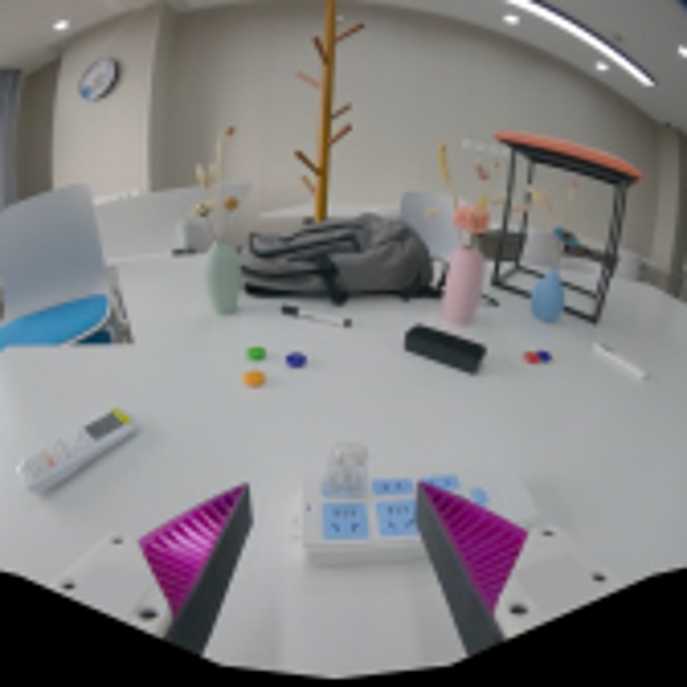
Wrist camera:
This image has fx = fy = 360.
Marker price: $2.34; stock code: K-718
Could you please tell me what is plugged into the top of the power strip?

A clear, see-through plug-like object is on top of the power strip.

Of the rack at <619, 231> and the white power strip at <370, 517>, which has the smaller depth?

That would be the white power strip.

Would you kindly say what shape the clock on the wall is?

The clock on the wall is round.

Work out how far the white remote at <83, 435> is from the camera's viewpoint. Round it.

Roughly 32 cm.

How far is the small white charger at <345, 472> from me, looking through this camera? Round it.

Somewhere near 28 cm.

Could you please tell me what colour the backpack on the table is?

Grey and black

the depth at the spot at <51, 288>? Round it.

Somewhere near 86 cm.

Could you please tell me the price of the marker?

The marker's price is $2.34.

